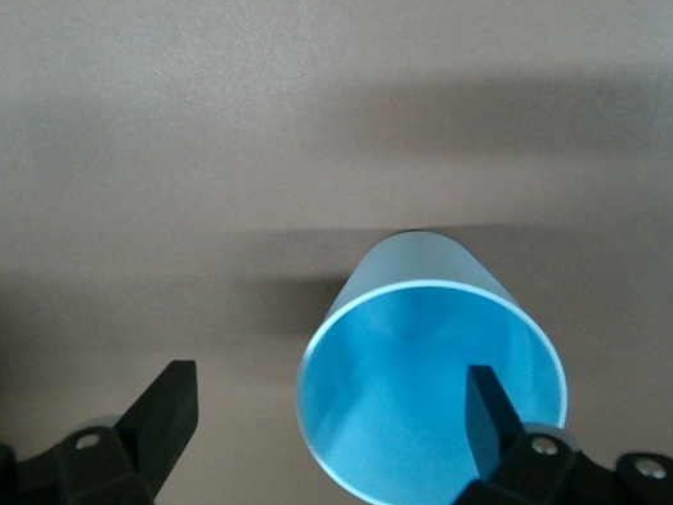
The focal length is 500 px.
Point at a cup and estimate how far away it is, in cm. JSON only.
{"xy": [420, 313], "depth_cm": 22.4}
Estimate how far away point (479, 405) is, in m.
0.133
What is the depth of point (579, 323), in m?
0.220
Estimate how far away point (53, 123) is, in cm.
21.4
